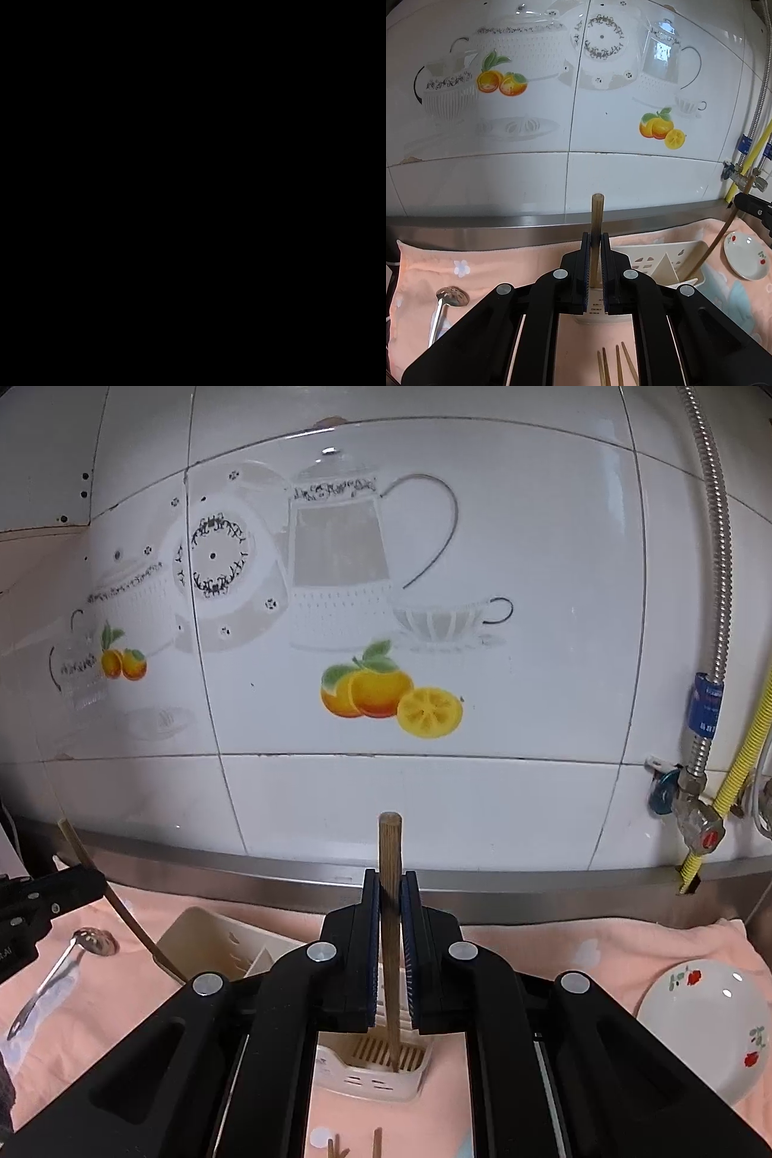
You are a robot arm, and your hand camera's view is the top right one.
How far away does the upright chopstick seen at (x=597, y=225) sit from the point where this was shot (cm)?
It's about 11.1 cm away.
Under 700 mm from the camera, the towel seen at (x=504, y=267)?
yes
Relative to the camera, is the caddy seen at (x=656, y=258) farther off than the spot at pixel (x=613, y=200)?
no
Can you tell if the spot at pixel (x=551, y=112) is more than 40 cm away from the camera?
no
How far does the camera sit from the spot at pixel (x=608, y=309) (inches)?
The camera is 2.5 in from the spot at pixel (x=608, y=309).
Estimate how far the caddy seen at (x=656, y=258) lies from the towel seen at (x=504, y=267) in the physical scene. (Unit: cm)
Around 25.3 cm, point to point.
